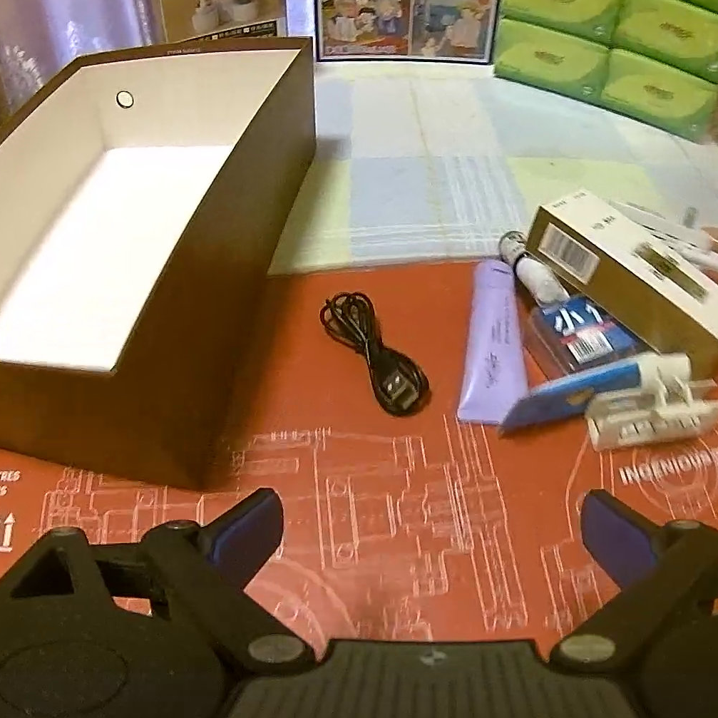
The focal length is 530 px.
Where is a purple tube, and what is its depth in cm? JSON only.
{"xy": [495, 363], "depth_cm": 32.2}
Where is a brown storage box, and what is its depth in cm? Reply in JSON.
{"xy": [68, 308], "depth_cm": 33.8}
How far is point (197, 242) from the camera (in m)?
0.237
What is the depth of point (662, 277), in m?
0.301
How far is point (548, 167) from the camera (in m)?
0.475
